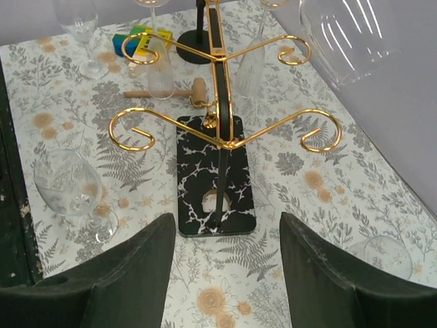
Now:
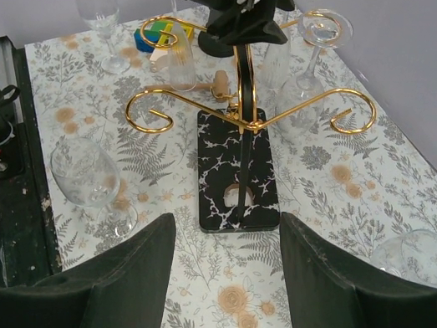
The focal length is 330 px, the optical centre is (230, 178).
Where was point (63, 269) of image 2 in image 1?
[45, 274]
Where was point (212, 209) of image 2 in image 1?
[191, 214]
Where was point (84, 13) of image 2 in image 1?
[62, 19]
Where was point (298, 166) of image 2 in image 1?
[273, 172]
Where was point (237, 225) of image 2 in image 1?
[215, 230]
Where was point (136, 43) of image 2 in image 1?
[115, 48]
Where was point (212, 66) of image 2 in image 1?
[190, 73]
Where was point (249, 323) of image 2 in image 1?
[227, 323]
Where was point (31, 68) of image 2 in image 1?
[6, 71]
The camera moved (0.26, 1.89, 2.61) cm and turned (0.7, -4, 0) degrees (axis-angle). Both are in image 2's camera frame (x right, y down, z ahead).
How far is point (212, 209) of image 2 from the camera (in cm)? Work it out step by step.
Same point in image 1: (191, 214)
Lens distortion: small
With the camera's turn undone = (191, 214) rotated by (-0.7, 4, 0) degrees = (214, 218)
Disparity in y = 218 - 209 = 9 px, too small to triangulate
Depth by eye: about 56.5 cm
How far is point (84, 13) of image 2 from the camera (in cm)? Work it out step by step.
Same point in image 1: (62, 19)
Lens distortion: small
With the camera's turn undone = (62, 19) rotated by (-0.7, 4, 0) degrees = (91, 29)
Disparity in y = 29 - 13 = 16 px
Pixels from centre = 29 - 178 = -149 px
Depth = (focal length * move down - pixels from centre * move ahead) / disparity = (330 * 1.89 - (-149) * 2.61) / 16 = (623.7 - (-388.89)) / 16 = 1012.59 / 16 = 63.3 cm
